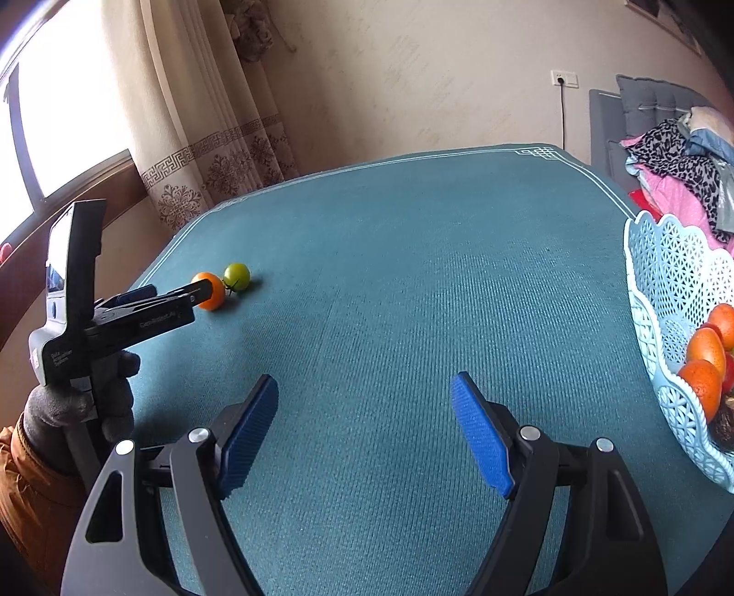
point (483, 514)-point (152, 455) closer to camera ... point (152, 455)
distance from camera to point (144, 423) (centimetres) ... 17.4
point (233, 421) distance from viewpoint (centimetres) ... 7.8
point (483, 514) to point (202, 232) dist (centimetres) ... 53.7
